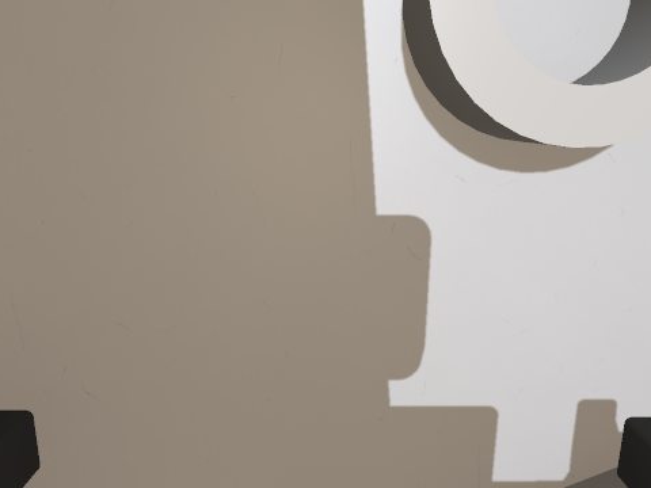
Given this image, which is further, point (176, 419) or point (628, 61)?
point (176, 419)

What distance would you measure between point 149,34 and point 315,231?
0.046 m

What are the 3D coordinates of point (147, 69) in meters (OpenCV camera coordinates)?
(-0.032, -0.031, 0.092)

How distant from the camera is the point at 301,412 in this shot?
0.362 ft

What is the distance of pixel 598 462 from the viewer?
0.117m

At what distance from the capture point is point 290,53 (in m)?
0.093

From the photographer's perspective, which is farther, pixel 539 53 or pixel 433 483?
pixel 433 483

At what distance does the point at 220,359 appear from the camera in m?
0.107

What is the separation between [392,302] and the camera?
10.5 centimetres

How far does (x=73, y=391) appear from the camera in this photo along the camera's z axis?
107 millimetres

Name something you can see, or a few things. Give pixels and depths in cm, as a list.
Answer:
- tray [294, 251]: 10.2 cm

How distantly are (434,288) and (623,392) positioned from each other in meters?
0.049

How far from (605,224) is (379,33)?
0.058m

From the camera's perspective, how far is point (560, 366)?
0.363ft

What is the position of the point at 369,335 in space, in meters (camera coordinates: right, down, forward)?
(0.009, 0.019, 0.107)

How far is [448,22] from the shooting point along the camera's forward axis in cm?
7.5

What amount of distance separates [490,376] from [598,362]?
0.92 inches
